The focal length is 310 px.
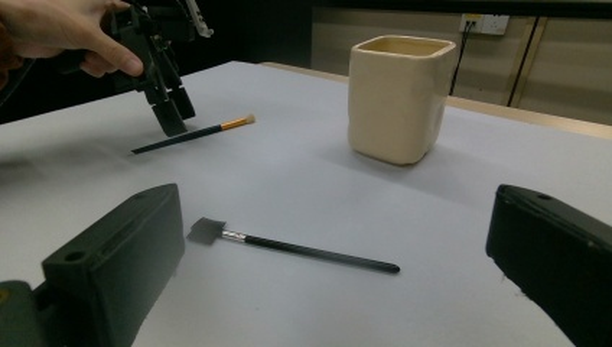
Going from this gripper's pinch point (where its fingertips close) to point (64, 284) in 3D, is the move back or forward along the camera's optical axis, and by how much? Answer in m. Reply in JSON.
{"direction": "back", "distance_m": 0.060}

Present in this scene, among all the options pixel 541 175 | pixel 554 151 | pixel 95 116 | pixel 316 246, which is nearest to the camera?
pixel 316 246

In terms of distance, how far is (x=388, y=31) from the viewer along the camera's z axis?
1.516 meters

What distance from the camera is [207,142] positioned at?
0.386 metres

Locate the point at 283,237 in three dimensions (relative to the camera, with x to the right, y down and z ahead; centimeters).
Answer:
(-1.7, 5.1, 24.6)

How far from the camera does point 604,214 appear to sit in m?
0.254

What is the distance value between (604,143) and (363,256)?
332 mm

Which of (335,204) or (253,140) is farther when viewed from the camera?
(253,140)

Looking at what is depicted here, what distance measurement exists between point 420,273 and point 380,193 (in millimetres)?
92

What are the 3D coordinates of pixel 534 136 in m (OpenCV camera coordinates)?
(0.273, -0.043, 0.371)

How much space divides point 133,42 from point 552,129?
1.599ft

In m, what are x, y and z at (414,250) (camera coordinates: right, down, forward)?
(0.081, 0.058, 0.230)

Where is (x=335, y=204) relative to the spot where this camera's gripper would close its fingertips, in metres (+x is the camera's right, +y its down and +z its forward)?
(0.018, 0.022, 0.165)

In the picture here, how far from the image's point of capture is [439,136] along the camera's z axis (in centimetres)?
37.6

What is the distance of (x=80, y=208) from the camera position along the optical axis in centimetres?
28.5

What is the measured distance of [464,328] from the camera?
0.180 metres

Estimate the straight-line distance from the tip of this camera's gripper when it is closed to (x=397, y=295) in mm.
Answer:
124

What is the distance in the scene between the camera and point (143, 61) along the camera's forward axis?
0.315m

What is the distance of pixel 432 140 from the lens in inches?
13.05

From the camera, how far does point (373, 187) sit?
29.7 centimetres

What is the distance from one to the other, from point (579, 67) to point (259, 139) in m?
1.384

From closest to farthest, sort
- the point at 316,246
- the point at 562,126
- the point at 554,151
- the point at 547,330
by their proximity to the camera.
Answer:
the point at 547,330, the point at 316,246, the point at 554,151, the point at 562,126

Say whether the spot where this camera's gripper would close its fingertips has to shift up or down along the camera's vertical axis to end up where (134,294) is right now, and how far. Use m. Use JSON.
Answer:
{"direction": "down", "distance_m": 0.019}

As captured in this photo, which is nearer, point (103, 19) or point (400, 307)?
point (400, 307)

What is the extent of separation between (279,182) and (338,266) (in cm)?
11.5

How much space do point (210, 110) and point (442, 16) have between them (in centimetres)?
128.4
